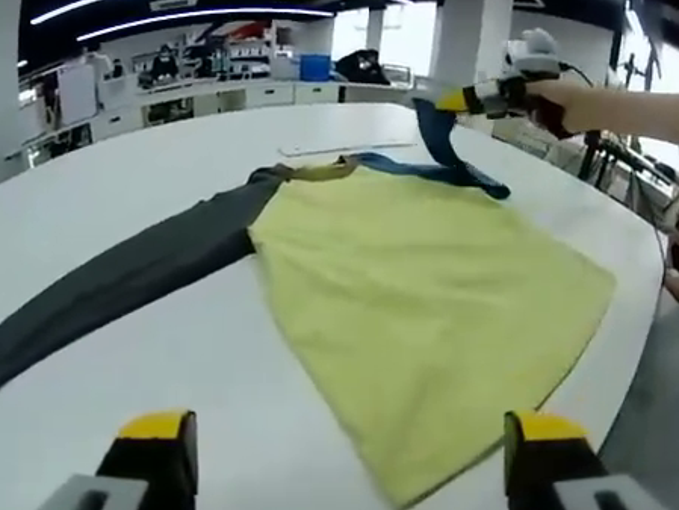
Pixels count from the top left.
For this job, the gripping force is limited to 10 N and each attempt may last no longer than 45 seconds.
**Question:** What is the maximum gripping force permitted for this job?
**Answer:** The maximum permitted gripping force is 10 N.

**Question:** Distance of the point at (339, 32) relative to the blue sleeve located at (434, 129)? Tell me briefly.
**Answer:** They're about 22 ft apart.

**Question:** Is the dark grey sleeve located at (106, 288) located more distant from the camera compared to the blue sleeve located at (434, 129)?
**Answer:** no

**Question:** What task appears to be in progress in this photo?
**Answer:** A garment laid out on a table appears to be in the process of being arranged or folded with hand-held grippers.

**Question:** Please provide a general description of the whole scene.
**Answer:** A long-sleeved garment with a yellow-green body and sleeves of differing colours is spread out on a large table. On the right, an outstretched arm holds a gripping device that is lifting one of the sleeves. Behind the table is a bright indoor workspace with counters, assorted equipment and strip lighting on the ceiling.

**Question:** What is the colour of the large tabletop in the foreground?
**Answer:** The tabletop is white.

